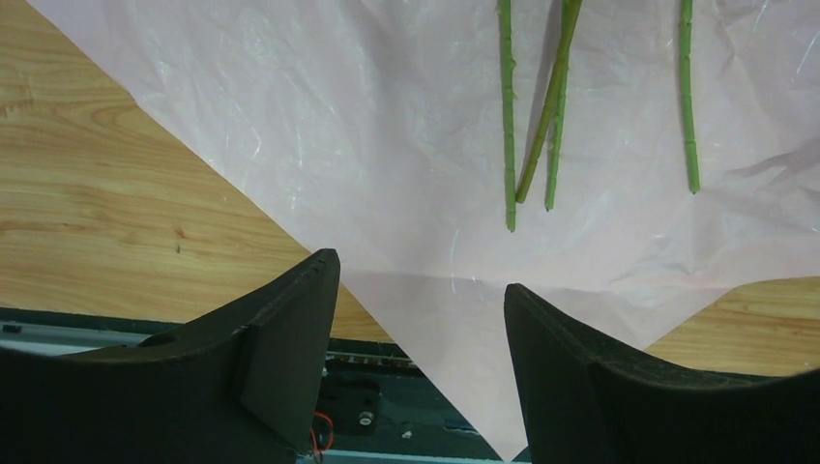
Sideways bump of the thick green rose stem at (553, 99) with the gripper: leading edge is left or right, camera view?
right
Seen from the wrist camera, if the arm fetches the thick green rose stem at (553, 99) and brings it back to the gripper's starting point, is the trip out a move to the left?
no
